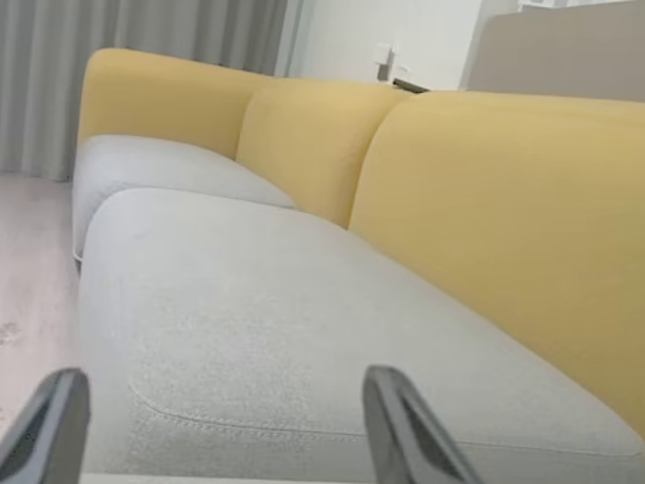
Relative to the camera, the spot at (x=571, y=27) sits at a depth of 1.602 m.
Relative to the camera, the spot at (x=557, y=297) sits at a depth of 0.992 m.
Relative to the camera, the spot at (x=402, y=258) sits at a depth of 1.427 m.
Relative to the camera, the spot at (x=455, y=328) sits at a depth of 0.880 m.
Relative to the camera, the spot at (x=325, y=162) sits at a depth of 1.864 m.
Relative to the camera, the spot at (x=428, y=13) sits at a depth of 2.190 m.
